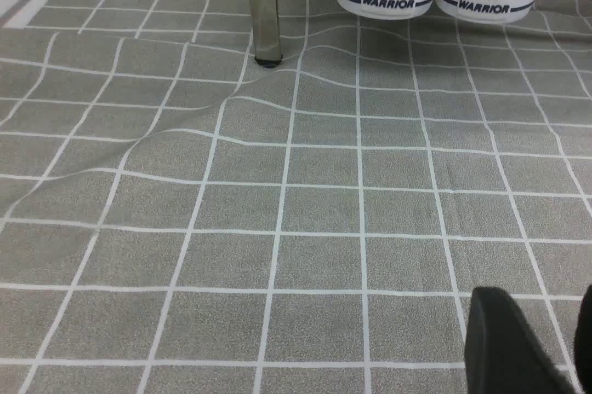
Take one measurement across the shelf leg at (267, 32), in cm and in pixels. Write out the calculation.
Actual size ≈ 2.1 cm
Edges: (253, 34), (280, 32)
Apparent size = sqrt((280 - 253)^2 + (34 - 32)^2) = 27 px
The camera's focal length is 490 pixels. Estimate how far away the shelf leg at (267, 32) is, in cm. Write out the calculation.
Distance = focal length * actual size / apparent size = 490 * 2.1 / 27 = 38.1 cm
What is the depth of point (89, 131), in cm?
33.2
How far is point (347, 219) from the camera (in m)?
0.292
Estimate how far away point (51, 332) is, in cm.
22.8
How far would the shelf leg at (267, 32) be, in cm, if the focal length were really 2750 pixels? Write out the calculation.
Distance = focal length * actual size / apparent size = 2750 * 2.1 / 27 = 213.9 cm
